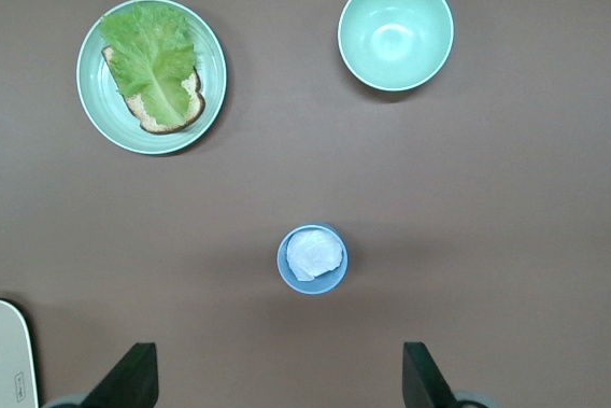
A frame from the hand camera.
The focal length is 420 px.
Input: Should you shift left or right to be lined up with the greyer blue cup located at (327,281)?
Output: From the hand's current position, the greyer blue cup located at (327,281) is to the right.
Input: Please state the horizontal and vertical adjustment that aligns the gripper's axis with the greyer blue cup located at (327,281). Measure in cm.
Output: The in-plane displacement from the gripper axis to the greyer blue cup located at (327,281) amounts to 3.3 centimeters to the right and 7.2 centimeters down.
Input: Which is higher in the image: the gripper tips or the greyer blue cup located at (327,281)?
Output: The greyer blue cup located at (327,281) is higher in the image.
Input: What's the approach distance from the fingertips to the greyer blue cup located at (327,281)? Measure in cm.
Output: The along-axis distance from the fingertips to the greyer blue cup located at (327,281) works out to 33.3 centimeters.
